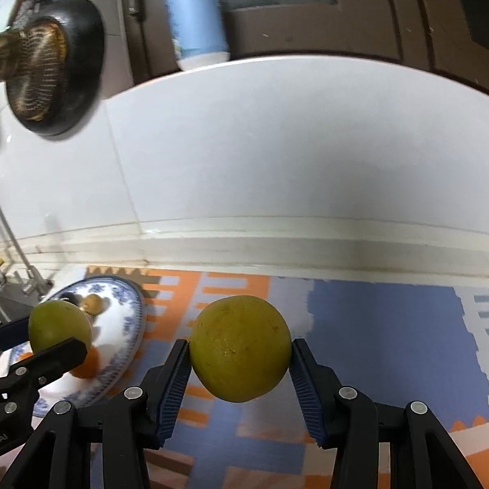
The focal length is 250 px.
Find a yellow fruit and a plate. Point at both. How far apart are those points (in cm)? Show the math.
Yellow fruit: pixel (239, 337), depth ≈ 9.9 cm
Plate: pixel (118, 328), depth ≈ 25.5 cm
Offset across the image ≈ 13.9 cm
Depth offset = 25.5 - 9.9 = 15.6 cm
Total distance = √(offset across the image² + depth offset²) = √(13.9² + 15.6²) = 20.9 cm
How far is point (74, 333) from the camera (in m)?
0.14
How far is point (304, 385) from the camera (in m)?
0.09
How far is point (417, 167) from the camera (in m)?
0.20
